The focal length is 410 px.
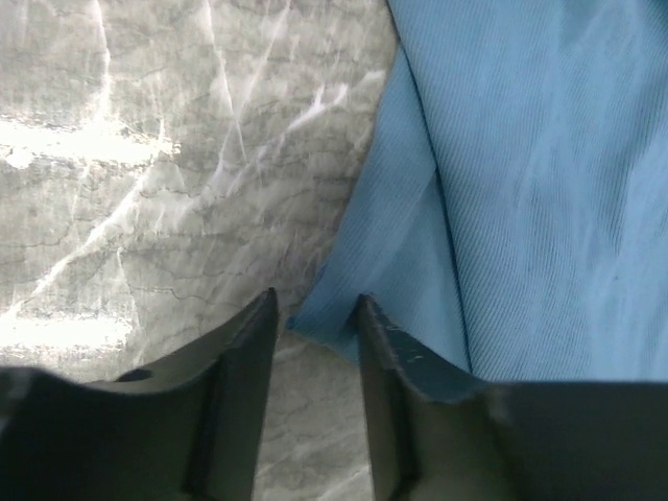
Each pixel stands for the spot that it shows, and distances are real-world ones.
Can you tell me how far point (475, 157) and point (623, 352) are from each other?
13.4 centimetres

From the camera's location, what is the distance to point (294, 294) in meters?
0.16

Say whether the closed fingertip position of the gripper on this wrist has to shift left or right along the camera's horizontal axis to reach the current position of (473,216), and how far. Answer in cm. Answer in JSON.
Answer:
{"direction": "right", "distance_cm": 6.0}

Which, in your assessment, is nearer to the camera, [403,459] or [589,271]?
[403,459]

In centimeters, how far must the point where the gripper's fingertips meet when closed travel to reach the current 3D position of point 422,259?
4.5

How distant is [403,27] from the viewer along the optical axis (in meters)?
0.15

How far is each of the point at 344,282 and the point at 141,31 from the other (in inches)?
4.12

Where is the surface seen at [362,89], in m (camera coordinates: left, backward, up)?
(-0.011, -0.150, 0.060)

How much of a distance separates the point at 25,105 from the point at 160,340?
84 millimetres

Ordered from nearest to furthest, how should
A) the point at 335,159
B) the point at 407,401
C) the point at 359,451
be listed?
the point at 407,401, the point at 335,159, the point at 359,451

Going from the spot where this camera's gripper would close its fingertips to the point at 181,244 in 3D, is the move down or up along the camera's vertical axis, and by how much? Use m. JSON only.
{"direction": "up", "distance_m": 0.021}

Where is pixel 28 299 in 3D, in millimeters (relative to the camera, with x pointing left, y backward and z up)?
(97, -129, -15)

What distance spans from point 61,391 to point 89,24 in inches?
4.92

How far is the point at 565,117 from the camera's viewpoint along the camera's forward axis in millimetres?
174

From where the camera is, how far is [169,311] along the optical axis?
0.14 metres

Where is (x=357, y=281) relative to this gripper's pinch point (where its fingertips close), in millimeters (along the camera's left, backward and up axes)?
(-15, -1, 7)

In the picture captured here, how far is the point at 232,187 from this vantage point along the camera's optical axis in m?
0.14

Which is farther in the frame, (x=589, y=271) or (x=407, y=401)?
(x=589, y=271)

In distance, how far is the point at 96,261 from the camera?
133 mm

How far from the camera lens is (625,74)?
0.593 feet

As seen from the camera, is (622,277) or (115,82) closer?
(115,82)

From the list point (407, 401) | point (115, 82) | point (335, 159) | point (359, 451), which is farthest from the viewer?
point (359, 451)

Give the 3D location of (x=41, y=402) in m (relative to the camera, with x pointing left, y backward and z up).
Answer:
(0.027, -0.037, -0.014)

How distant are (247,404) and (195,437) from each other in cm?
3.8

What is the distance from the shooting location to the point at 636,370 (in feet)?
0.70

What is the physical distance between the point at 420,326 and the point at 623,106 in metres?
0.14

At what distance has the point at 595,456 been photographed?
0.03 metres
